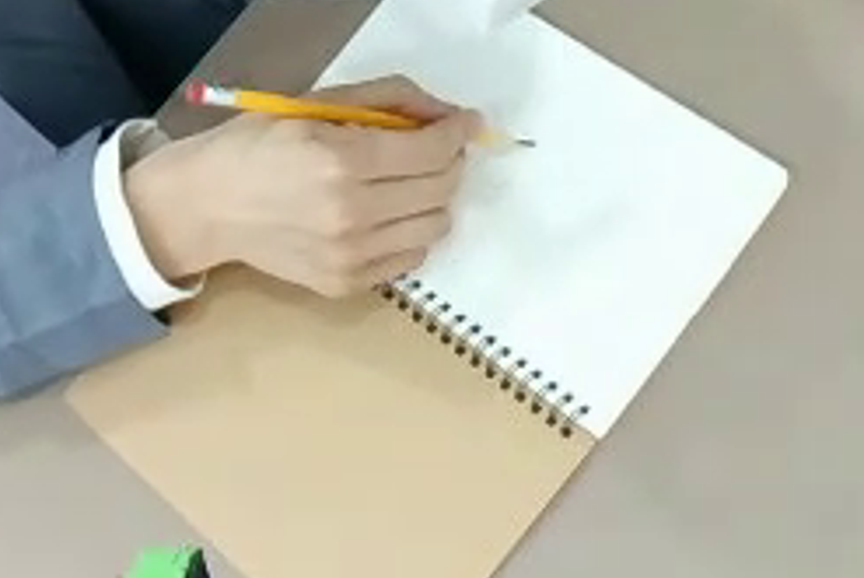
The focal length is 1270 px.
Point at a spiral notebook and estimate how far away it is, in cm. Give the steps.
Location: (369, 446)
Opposite edges: (225, 552), (616, 67)
Size in the image = sqrt((616 - 225)^2 + (552 - 67)^2) = 623 px
True size: about 27.8 cm
Depth = focal length * true size / size in the image = 1270 * 27.8 / 623 = 56.7 cm
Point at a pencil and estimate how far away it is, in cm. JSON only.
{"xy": [285, 103], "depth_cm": 51.1}
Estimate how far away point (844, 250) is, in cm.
52.3
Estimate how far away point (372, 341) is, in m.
0.55
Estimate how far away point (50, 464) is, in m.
0.56
